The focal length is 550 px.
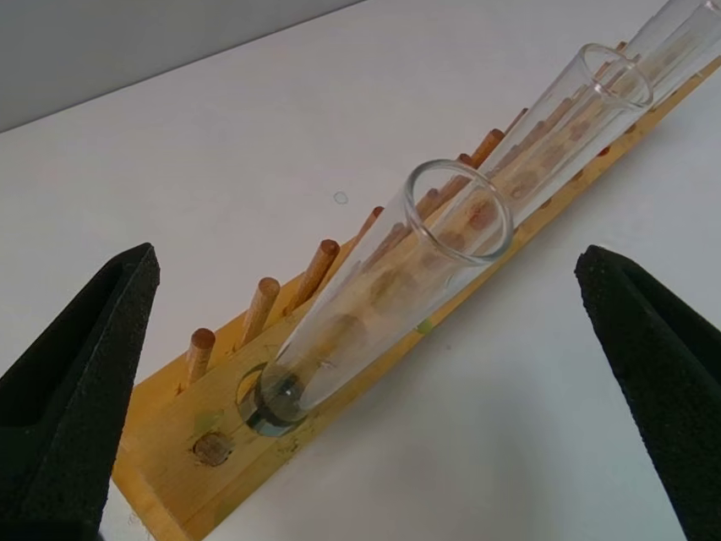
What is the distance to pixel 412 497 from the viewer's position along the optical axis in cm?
25.2

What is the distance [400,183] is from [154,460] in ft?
0.791

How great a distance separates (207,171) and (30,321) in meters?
0.122

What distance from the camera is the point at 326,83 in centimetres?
37.0

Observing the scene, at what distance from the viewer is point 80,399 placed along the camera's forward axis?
0.258 feet

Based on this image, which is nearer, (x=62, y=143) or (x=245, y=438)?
(x=245, y=438)

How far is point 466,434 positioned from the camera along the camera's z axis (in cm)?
27.6

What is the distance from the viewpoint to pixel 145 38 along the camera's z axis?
0.975ft

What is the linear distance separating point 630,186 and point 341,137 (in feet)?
0.741

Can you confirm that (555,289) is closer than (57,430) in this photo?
No

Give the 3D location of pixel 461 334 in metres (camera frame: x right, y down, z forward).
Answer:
(0.056, 0.035, 0.306)

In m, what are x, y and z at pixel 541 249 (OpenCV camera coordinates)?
(0.115, -0.013, 0.358)

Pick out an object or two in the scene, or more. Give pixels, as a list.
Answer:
- end blue tube (380, 307)

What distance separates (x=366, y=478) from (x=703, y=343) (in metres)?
0.185

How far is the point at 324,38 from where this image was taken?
0.393m

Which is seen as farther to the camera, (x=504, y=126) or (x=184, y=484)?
(x=504, y=126)

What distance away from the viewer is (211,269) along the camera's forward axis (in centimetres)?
27.4

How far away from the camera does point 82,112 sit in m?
0.295
